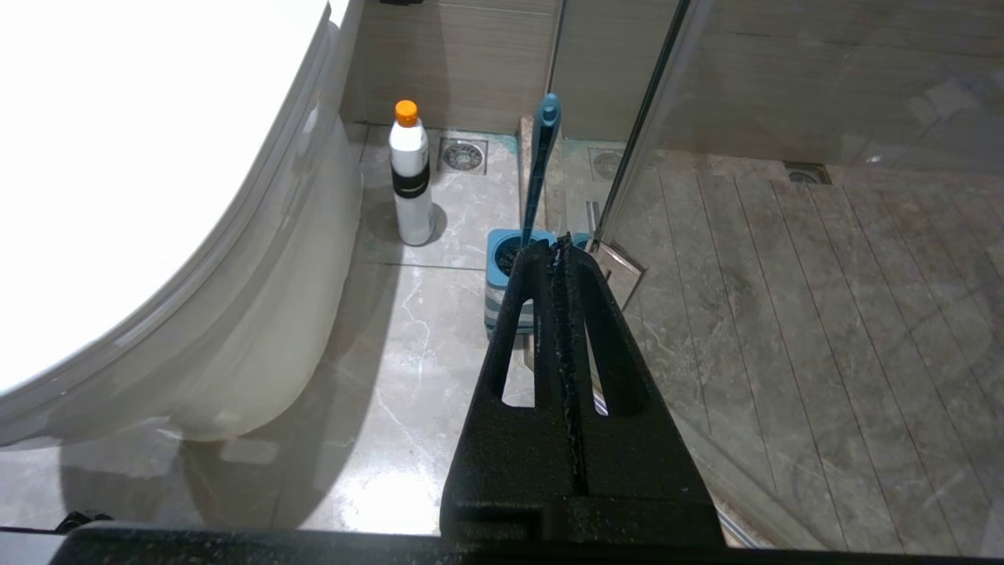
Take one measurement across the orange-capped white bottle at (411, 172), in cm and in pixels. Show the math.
Real size: about 5.9 cm
Edge pixels: (391, 174), (430, 171)
Size in pixels = sqrt((430 - 391)^2 + (174 - 171)^2) = 39 px
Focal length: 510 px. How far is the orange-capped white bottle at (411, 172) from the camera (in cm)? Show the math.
Depth = focal length * real size / size in pixels = 510 * 5.9 / 39 = 77.2 cm
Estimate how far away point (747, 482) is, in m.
0.69
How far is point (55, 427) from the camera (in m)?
0.37
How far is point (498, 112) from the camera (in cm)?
103.7
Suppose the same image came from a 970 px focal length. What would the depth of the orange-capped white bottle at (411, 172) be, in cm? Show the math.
Depth = focal length * real size / size in pixels = 970 * 5.9 / 39 = 146.7 cm
